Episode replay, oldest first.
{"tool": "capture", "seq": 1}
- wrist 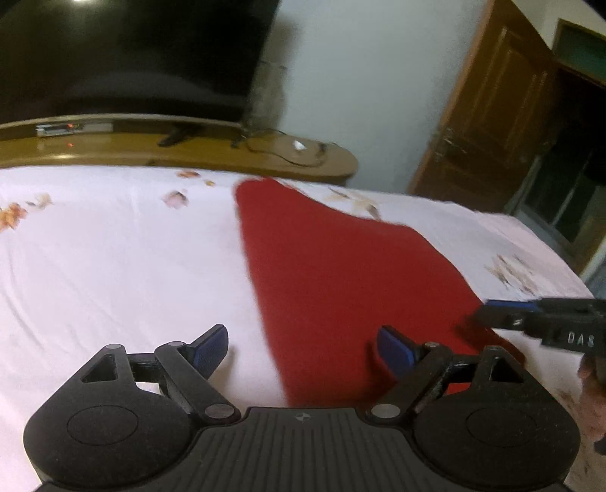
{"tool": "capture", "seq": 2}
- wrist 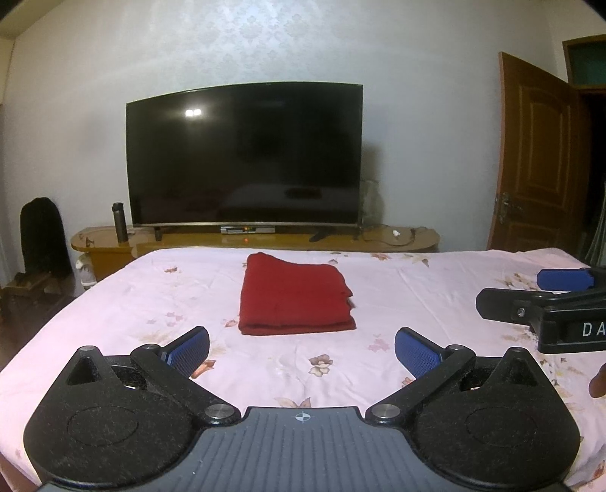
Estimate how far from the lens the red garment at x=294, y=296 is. 564 millimetres
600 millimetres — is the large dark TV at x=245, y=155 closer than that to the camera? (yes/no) no
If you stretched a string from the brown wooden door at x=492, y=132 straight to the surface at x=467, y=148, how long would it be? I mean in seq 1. 232 millimetres
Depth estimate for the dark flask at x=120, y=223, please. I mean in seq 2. 1216 millimetres
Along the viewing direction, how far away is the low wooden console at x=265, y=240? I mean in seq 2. 1314 millimetres
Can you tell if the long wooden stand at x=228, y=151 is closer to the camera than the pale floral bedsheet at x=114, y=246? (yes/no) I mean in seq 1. no
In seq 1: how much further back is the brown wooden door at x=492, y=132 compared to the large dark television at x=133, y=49 726 millimetres
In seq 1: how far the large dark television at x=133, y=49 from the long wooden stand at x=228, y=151 424 millimetres
